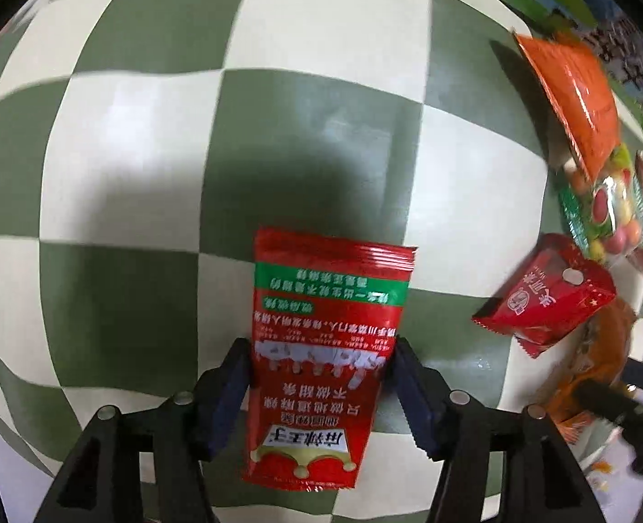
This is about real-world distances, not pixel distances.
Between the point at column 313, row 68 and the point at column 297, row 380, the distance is 12cm.
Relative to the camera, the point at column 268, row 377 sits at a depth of 9cm.
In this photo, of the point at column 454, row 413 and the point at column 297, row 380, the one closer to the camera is the point at column 454, row 413.
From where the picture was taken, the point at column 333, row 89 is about 10cm away.
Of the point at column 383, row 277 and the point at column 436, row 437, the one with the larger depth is the point at column 383, row 277.
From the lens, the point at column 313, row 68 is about 10cm away.
